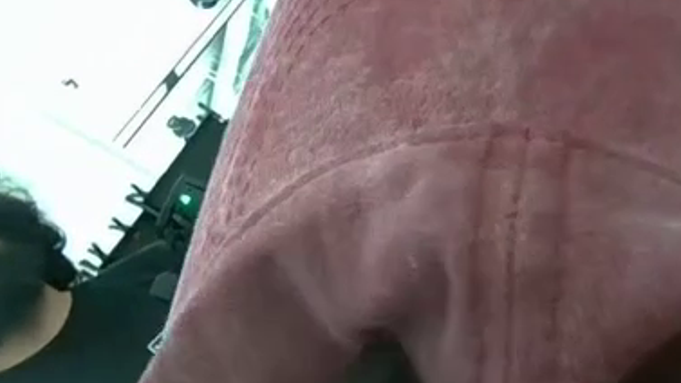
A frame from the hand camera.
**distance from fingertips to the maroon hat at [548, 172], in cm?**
Approximately 4.6 centimeters.

